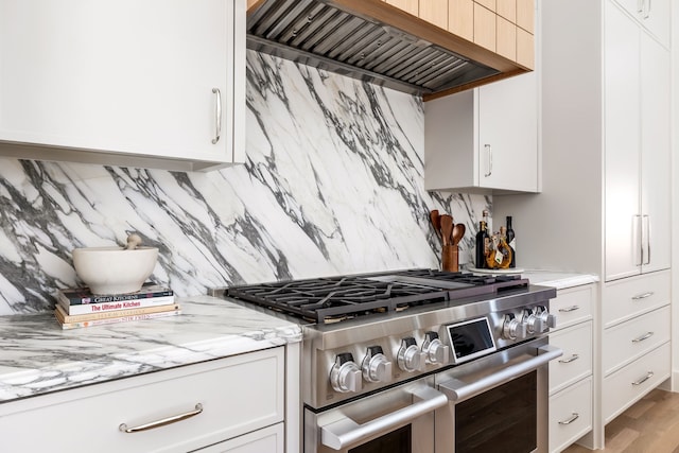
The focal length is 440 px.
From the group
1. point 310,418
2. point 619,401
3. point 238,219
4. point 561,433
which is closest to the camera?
point 310,418

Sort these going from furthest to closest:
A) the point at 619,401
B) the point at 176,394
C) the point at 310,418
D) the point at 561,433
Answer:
the point at 619,401 > the point at 561,433 > the point at 310,418 > the point at 176,394

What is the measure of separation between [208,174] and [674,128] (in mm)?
3075

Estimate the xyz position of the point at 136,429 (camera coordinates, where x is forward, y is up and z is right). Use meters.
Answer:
(0.84, -0.39, -0.39)

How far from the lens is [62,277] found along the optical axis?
50.4 inches

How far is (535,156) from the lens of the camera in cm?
244

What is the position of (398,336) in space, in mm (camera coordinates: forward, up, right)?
(1197, -302, 161)

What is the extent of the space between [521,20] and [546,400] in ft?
5.19

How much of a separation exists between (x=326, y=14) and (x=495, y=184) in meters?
1.24

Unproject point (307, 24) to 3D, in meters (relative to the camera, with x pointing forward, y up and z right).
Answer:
(1.51, 0.70, -0.11)

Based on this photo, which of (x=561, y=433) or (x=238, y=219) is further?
(x=561, y=433)

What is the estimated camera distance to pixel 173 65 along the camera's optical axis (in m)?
1.17

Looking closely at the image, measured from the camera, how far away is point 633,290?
2482mm

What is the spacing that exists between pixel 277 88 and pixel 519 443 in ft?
5.47

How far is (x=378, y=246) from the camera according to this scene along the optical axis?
2098 millimetres

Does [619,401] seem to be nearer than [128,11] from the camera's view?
No

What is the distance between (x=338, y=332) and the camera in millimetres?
1040

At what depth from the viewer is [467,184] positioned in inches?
84.7

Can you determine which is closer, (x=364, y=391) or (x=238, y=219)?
(x=364, y=391)

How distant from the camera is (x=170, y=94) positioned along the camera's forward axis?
1166 millimetres

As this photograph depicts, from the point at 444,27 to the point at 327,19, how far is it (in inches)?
15.9

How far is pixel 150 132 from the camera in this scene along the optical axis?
1141mm

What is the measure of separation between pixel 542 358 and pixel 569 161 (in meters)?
1.22
